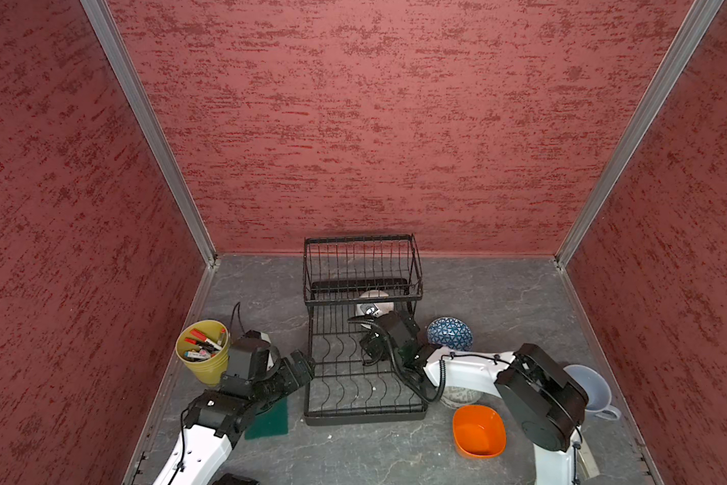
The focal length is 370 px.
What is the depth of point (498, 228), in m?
1.18
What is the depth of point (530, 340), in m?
1.04
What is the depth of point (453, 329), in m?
0.98
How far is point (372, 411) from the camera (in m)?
0.91
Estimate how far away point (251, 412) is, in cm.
57.7
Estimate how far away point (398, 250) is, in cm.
93.2
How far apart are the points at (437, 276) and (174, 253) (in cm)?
79.8
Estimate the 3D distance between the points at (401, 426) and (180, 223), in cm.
85.5
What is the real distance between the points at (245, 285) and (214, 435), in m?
0.71
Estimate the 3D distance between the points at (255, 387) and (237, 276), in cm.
63.8
